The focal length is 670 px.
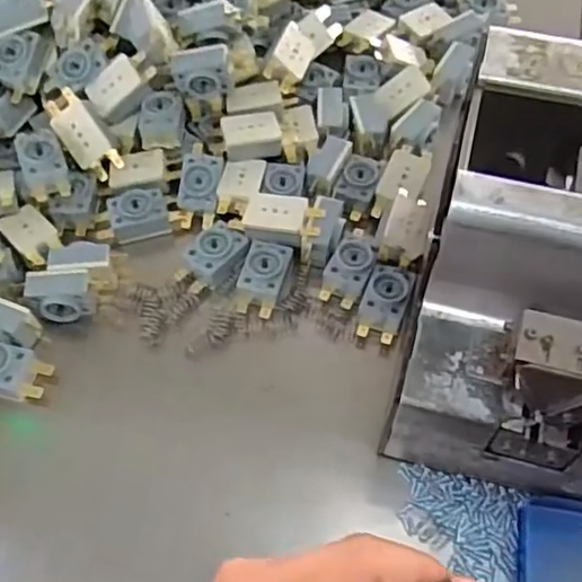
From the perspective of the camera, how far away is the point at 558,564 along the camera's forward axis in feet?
1.056

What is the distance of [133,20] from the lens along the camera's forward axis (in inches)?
17.93

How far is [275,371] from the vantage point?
400 mm

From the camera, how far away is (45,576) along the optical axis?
0.335 m

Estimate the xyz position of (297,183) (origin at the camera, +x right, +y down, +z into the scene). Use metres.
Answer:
(0.004, -0.072, 0.450)

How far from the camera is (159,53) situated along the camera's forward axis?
454mm

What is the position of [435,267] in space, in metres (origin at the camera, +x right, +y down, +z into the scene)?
(0.065, -0.010, 0.302)

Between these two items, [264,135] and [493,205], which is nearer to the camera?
[493,205]

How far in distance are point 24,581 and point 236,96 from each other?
0.331 metres

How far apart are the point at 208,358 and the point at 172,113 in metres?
0.169

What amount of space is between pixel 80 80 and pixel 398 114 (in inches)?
8.61

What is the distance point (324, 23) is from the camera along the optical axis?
0.513m

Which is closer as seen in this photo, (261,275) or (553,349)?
(553,349)

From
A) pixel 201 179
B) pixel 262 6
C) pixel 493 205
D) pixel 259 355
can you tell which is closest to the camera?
pixel 493 205

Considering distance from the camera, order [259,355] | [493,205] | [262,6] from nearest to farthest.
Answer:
[493,205] < [259,355] < [262,6]

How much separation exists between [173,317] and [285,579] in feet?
0.750

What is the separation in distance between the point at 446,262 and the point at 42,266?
0.813ft

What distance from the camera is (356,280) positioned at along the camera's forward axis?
1.340 feet

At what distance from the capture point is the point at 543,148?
35.4cm

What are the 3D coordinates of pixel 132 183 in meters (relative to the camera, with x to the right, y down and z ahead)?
(-0.106, -0.072, 0.452)

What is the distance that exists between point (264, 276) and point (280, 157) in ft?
0.326

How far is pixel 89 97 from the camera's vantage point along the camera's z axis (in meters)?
0.460
